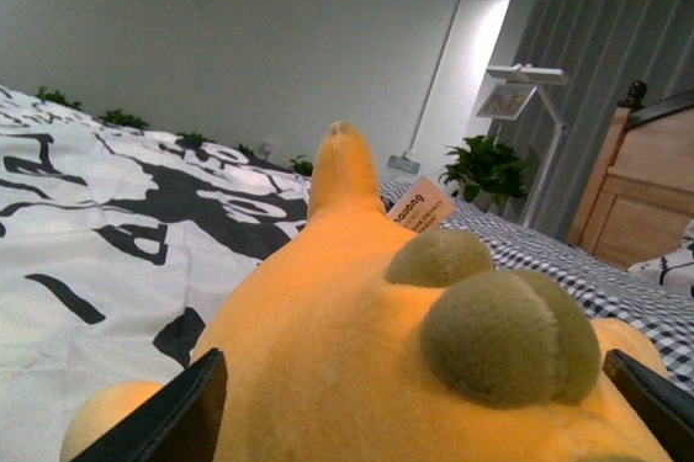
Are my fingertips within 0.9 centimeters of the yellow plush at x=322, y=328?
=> No.
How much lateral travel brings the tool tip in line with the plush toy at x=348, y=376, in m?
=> 0.012 meters left.
